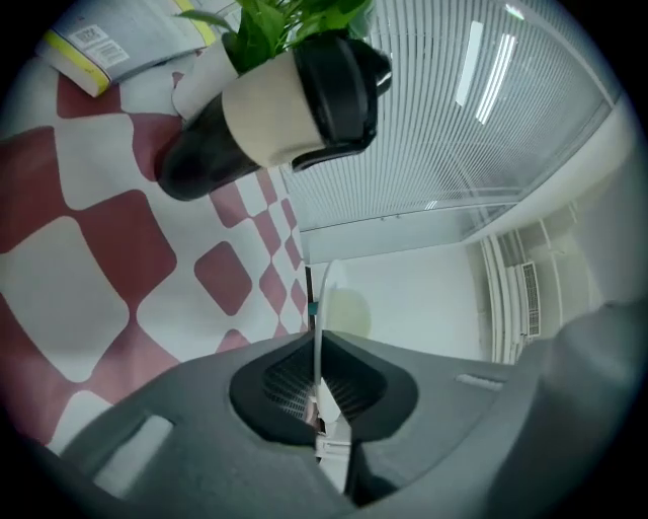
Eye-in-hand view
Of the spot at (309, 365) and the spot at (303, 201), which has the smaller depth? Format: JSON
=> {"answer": "spot at (309, 365)"}
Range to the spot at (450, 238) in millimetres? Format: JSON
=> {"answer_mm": 1679}
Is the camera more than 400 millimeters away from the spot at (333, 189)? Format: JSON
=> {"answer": true}
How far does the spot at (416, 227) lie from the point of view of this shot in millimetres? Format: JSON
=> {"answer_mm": 1240}
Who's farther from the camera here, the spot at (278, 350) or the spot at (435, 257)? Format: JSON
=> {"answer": "spot at (435, 257)"}
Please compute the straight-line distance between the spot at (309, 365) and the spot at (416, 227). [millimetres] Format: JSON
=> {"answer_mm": 1483}
